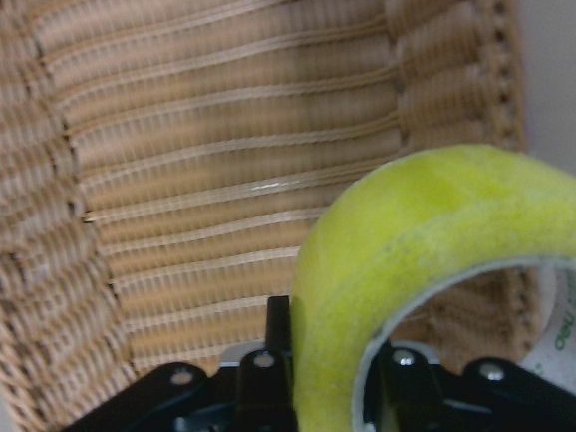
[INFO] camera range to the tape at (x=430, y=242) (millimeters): 103
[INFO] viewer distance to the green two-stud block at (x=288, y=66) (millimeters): No green two-stud block visible
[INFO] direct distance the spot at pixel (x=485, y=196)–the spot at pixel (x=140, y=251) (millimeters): 210
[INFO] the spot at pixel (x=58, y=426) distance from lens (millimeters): 232
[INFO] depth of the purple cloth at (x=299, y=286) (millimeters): Purple cloth not visible
